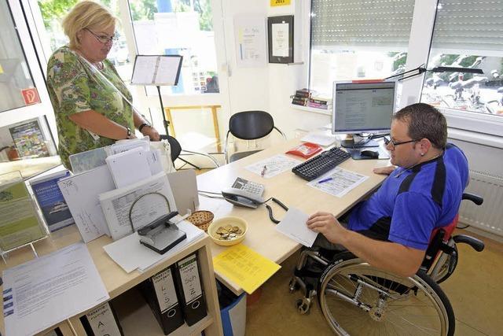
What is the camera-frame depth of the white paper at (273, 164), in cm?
180.4
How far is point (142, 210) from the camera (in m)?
0.946
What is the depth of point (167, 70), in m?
2.691
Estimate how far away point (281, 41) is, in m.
2.879
